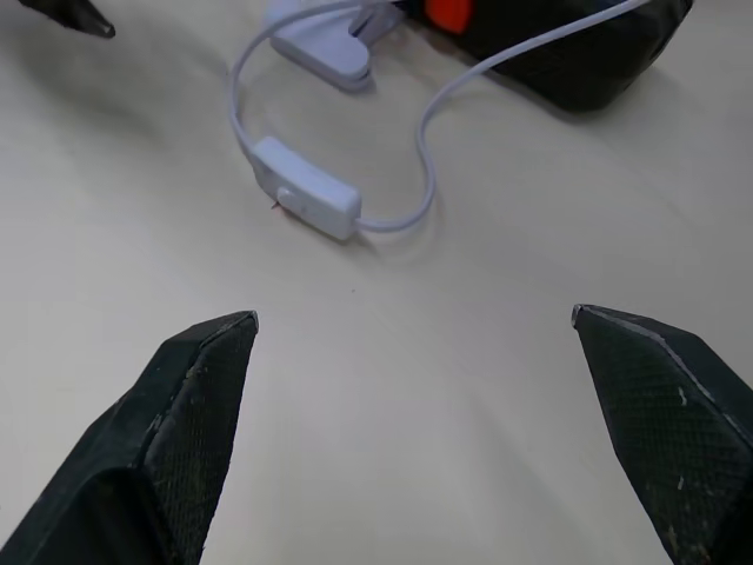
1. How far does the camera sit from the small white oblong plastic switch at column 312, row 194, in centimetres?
21 centimetres
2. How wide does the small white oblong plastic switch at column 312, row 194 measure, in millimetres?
25 millimetres
